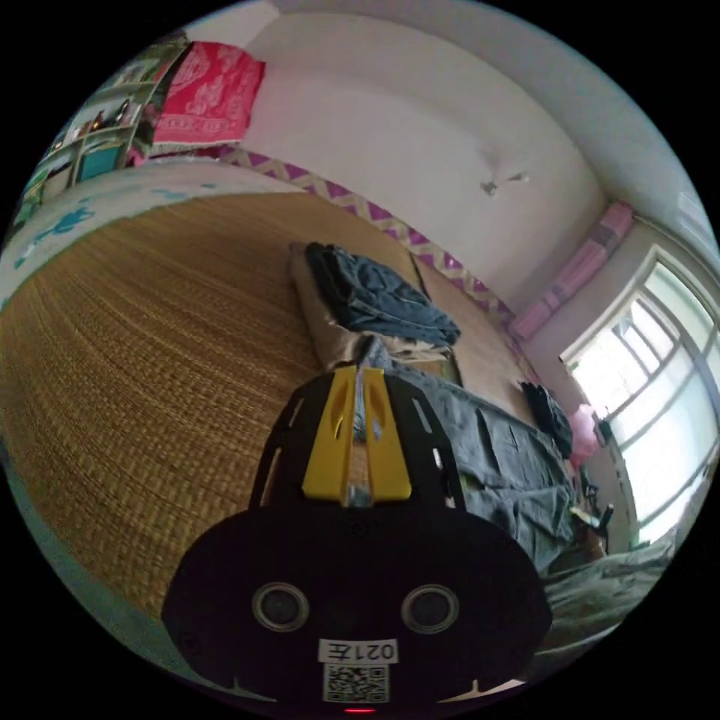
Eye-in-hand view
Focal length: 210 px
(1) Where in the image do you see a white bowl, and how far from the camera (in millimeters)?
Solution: Not in view.
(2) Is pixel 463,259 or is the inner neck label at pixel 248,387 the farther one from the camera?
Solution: Not visible.
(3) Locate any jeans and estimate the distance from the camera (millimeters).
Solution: 502,457, 472 mm
